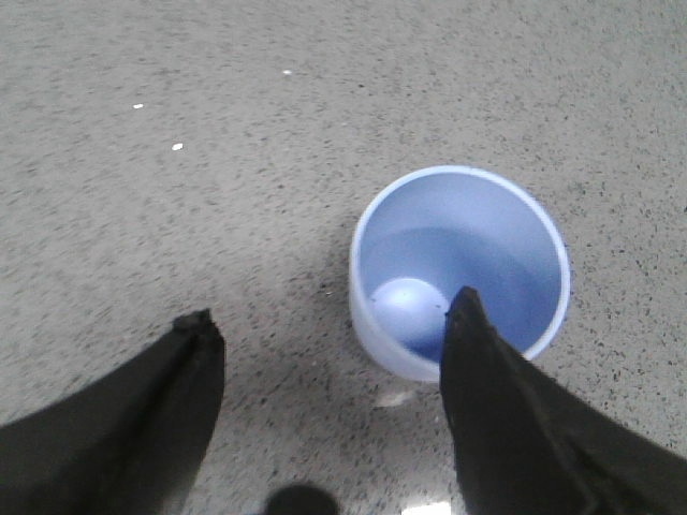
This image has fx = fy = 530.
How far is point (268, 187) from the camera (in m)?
0.313
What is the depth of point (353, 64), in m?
0.350
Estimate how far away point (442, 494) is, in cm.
25.8
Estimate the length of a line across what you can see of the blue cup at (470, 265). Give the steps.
Physical span ~ 8.0 cm
Endpoints: (350, 296), (563, 242)
Span in the image = sqrt((563 - 350)**2 + (296 - 242)**2) = 220 px
